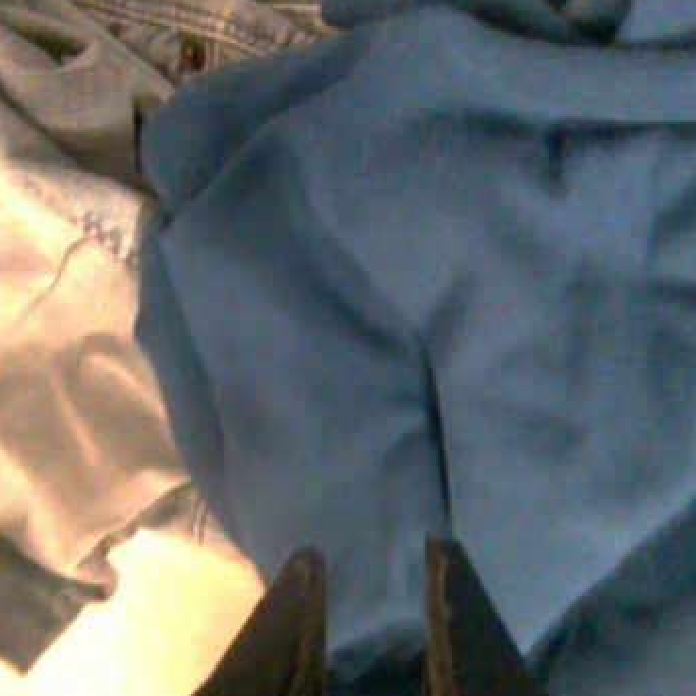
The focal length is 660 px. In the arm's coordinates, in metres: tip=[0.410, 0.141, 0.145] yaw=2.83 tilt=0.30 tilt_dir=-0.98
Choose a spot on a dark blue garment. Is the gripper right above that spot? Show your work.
Dark blue garment: at (546, 271)
Spot straight below the gripper: (433, 378)
Gap right in the picture ≈ 0.030 m
Gap up in the picture ≈ 0.031 m
Picture right, in the arm's axes = (cos(yaw), sin(yaw)) = (cos(2.83), sin(2.83)) = (-0.952, 0.307)
Picture up, in the arm's axes = (-sin(yaw), cos(yaw)) = (-0.307, -0.952)
Move = gap right × picture right + gap up × picture up = 0.030 × (-0.952, 0.307) + 0.031 × (-0.307, -0.952) = (-0.038, -0.020) m
Goal = tip + move = (0.410, 0.141) + (-0.038, -0.020) = (0.372, 0.121) m
Distance to move = √((-0.038)² + (-0.020)²) = 0.043 m
Lined up (within 0.02 m)? 0.043 ≥ 0.02, so no
